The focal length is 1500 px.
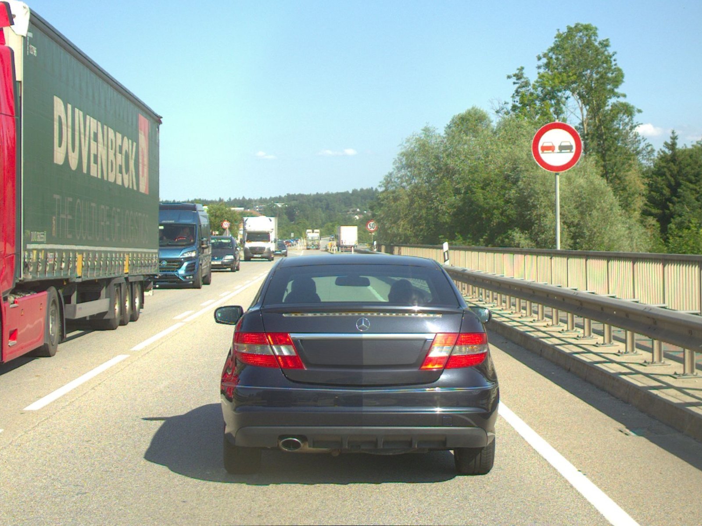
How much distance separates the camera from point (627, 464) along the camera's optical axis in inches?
393

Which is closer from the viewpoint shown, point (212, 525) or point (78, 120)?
point (212, 525)

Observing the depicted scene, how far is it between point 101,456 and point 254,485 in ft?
6.75

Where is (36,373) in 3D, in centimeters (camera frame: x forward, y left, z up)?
(1655, 347, -121)

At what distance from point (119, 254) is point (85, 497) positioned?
563 inches

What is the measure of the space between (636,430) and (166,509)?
4797 mm

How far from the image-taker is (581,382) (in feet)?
51.4

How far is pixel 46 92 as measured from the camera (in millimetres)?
17222

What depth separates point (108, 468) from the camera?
32.5ft

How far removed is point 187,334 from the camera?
76.1ft

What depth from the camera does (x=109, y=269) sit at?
22112 mm

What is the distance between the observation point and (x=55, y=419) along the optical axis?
12.4 m

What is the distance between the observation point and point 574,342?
741 inches

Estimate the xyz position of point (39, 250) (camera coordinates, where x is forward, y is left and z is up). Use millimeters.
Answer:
(17126, 3553, 136)

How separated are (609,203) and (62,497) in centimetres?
7092

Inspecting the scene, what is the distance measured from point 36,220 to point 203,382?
300 cm

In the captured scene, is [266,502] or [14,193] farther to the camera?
[14,193]

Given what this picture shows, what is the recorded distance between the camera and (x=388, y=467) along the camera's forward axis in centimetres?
821

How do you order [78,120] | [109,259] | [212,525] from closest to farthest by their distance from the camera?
1. [212,525]
2. [78,120]
3. [109,259]

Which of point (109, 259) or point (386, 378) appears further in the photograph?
point (109, 259)

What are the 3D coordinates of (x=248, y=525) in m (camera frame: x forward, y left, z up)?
(7.96, 0.54, -1.38)

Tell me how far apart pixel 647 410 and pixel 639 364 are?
8.40 ft

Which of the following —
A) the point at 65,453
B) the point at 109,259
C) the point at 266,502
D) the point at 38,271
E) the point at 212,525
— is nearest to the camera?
the point at 212,525
